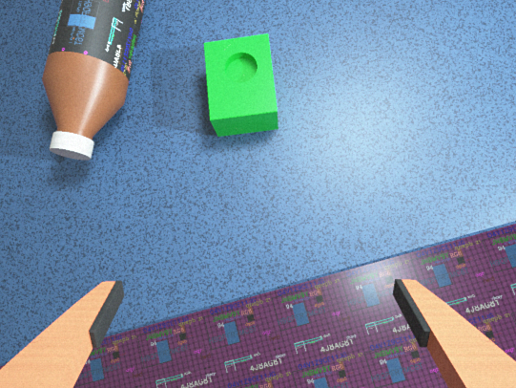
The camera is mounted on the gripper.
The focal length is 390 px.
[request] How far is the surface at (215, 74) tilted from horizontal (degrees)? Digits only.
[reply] 0
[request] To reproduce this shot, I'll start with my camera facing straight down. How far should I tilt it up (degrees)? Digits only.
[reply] 12
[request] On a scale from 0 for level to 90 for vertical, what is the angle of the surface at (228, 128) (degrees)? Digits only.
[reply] 90
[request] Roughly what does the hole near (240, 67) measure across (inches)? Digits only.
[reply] 1.0
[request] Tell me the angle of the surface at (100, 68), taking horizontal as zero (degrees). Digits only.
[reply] 45
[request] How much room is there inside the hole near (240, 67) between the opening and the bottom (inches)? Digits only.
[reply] 0.3
